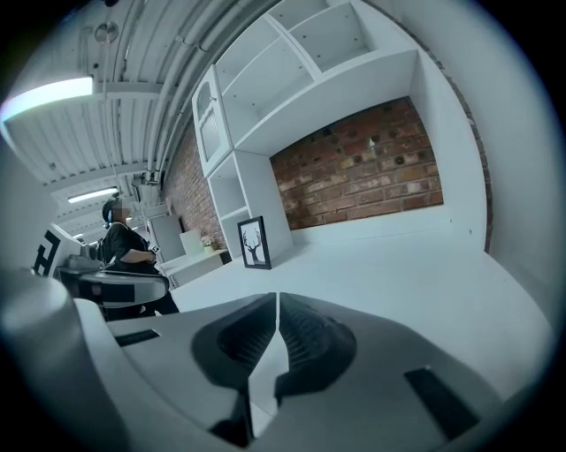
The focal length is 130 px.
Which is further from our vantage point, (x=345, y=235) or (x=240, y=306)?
(x=345, y=235)

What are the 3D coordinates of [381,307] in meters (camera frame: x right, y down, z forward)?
(0.170, 0.133, 0.171)

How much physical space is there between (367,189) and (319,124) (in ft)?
1.127

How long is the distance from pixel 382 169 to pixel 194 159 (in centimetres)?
184.6

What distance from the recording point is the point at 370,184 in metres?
0.500

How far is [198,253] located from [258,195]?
141.9 centimetres

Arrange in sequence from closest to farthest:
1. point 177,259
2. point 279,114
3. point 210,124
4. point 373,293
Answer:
point 373,293 < point 279,114 < point 210,124 < point 177,259

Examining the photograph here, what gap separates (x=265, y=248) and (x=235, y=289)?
0.576ft

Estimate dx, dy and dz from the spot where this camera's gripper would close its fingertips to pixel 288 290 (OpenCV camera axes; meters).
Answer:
(0.029, 0.104, 0.209)

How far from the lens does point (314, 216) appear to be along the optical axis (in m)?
0.704

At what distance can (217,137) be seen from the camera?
545 millimetres

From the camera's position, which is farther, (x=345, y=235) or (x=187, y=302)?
(x=345, y=235)

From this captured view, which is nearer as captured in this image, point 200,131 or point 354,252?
point 354,252

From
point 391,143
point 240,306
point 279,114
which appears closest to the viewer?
point 240,306

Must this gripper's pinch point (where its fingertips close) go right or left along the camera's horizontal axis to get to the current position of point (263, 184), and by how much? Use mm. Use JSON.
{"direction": "left", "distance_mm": 68}

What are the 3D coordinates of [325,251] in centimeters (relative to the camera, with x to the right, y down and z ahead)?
(17.6, 8.9, 50.3)

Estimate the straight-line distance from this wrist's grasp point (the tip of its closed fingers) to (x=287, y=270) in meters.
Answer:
0.340

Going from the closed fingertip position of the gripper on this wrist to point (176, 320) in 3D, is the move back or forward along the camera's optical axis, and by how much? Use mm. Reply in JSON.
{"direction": "back", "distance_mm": 57}

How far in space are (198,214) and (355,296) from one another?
1882mm

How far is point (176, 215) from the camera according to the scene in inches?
84.80

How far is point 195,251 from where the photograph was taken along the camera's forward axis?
154.9 centimetres

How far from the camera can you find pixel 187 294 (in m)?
0.420

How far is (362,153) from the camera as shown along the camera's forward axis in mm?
483

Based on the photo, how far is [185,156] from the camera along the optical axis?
1.521 metres

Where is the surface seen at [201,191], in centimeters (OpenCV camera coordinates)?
(-92.8, -44.1, 141.2)

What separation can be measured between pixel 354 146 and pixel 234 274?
0.761 metres

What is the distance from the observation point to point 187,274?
3.247 feet
